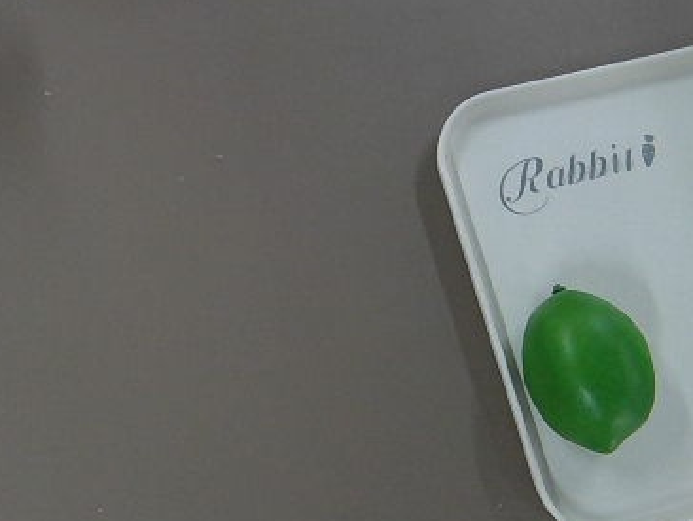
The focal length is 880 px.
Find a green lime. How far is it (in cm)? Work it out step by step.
Position in the image: (586, 355)
Edges: (532, 315), (641, 423)
Size in pixels = sqrt((641 - 532)^2 + (423 - 315)^2) = 153 px
True size: about 6.4 cm
Distance = focal length * true size / size in pixels = 880 * 6.4 / 153 = 36.8 cm
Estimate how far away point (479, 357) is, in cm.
42.1
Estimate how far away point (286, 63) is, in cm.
44.7
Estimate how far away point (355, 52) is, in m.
0.451
